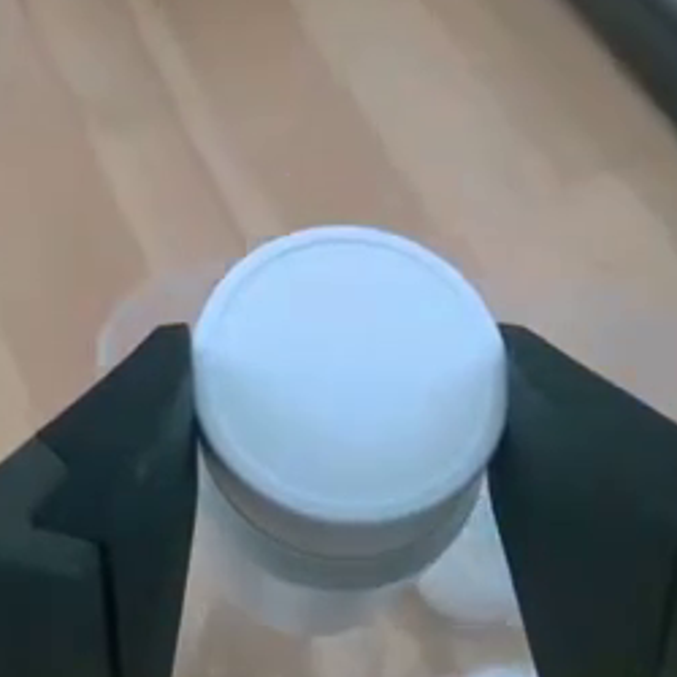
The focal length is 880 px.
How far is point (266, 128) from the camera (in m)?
0.309
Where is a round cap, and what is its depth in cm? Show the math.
Position in the image: (345, 337)
Edges: (341, 230), (358, 524)
Size in the image = sqrt((358 - 341)^2 + (524 - 230)^2) = 294 px
Actual size ≈ 3.4 cm
Depth = focal length * actual size / size in the image = 880 * 3.4 / 294 = 10.2 cm
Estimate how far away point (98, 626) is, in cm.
6.7
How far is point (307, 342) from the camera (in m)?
0.098
